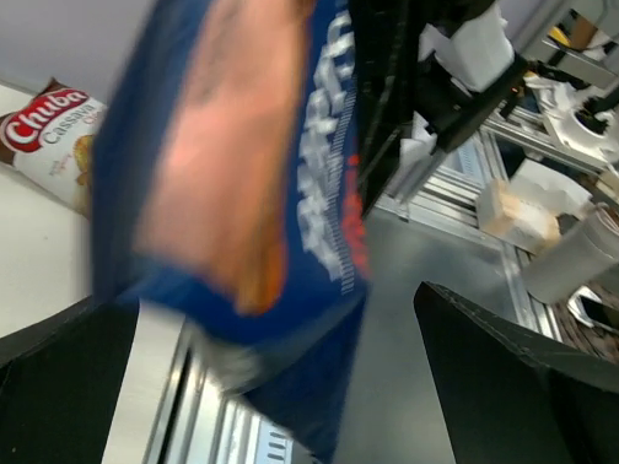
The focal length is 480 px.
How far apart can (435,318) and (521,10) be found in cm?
69.8

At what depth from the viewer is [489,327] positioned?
10.5 centimetres

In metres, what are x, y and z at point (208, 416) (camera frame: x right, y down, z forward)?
(-0.109, 0.198, 0.508)

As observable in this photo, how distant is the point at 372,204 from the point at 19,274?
0.456 metres

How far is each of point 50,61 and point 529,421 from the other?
842mm

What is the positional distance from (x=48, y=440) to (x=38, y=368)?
1.5cm

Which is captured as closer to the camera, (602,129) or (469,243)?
(469,243)

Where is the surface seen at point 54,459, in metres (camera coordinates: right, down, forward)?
(-0.050, 0.045, 0.091)

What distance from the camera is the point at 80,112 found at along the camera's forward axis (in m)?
0.603

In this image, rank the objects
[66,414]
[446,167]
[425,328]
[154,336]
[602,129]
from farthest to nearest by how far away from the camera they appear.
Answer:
[602,129] → [446,167] → [154,336] → [425,328] → [66,414]

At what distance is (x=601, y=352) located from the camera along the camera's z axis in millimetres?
1034

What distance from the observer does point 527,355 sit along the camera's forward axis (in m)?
0.089

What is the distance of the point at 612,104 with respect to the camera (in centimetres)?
114.8

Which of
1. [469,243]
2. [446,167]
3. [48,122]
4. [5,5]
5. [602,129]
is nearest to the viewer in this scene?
[48,122]

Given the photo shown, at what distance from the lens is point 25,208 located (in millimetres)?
574

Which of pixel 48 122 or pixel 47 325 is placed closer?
pixel 47 325

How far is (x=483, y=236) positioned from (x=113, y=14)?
73.3 centimetres

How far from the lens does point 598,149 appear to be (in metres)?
1.222

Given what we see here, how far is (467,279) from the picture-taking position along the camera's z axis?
82.3 centimetres

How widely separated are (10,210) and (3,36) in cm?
32.2

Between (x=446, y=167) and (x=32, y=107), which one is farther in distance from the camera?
(x=446, y=167)

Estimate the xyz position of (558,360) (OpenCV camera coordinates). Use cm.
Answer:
(4.4, 2.3, 8.7)

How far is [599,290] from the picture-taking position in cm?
117.4
